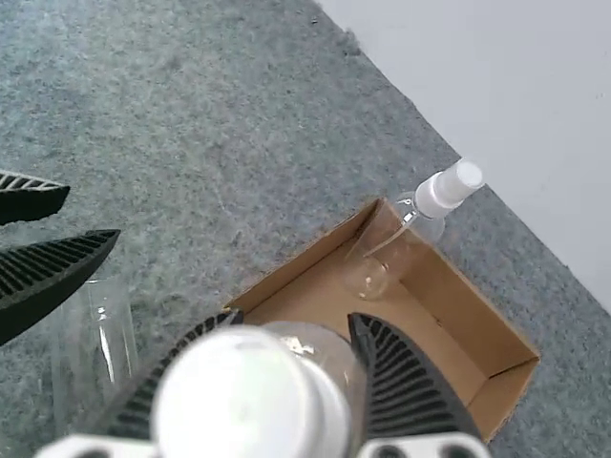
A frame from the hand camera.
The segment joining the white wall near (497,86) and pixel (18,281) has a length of 41.9 cm.
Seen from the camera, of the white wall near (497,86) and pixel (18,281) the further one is the white wall near (497,86).
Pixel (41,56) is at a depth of 37.4 cm.
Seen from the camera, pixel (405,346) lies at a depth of 10.4 cm.
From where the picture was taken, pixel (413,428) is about 8.1 cm away.
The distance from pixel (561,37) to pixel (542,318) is 24.1 cm.
